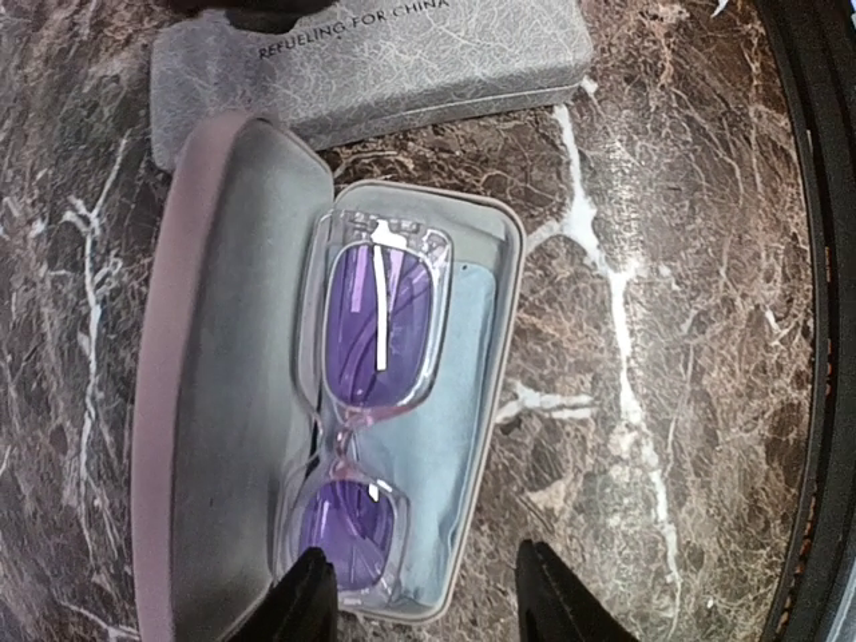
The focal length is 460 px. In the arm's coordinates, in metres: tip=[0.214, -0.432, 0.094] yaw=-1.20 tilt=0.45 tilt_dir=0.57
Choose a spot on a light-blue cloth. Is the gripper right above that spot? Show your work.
Light-blue cloth: at (420, 448)
Where the gripper would land: (444, 474)
Gap right in the picture ≈ -0.009 m
Gap up in the picture ≈ 0.010 m
Picture right, in the arm's axes = (cos(yaw), sin(yaw)) = (cos(-1.20), sin(-1.20)) = (0.362, -0.932)
Picture up, in the arm's axes = (-sin(yaw), cos(yaw)) = (0.932, 0.362)
Move = gap right · picture right + gap up · picture up = -0.009 · (0.362, -0.932) + 0.010 · (0.932, 0.362) = (0.006, 0.012) m
New position = tip + move = (0.214, -0.432) + (0.006, 0.012) = (0.220, -0.420) m
Length of the move = √(0.006² + 0.012²) = 0.013 m
Lined up (within 0.02 m)? 0.013 < 0.02, so yes
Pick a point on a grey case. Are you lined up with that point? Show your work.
Grey case: at (367, 67)
Where the gripper would land: (444, 474)
Gap right in the picture ≈ -0.020 m
Gap up in the picture ≈ 0.136 m
Picture right, in the arm's axes = (cos(yaw), sin(yaw)) = (cos(-1.20), sin(-1.20)) = (0.362, -0.932)
Picture up, in the arm's axes = (-sin(yaw), cos(yaw)) = (0.932, 0.362)
Move = gap right · picture right + gap up · picture up = -0.020 · (0.362, -0.932) + 0.136 · (0.932, 0.362) = (0.120, 0.068) m
New position = tip + move = (0.214, -0.432) + (0.120, 0.068) = (0.334, -0.364) m
Length of the move = √(0.120² + 0.068²) = 0.138 m
Lined up (within 0.02 m)? 0.138 ≥ 0.02, so no
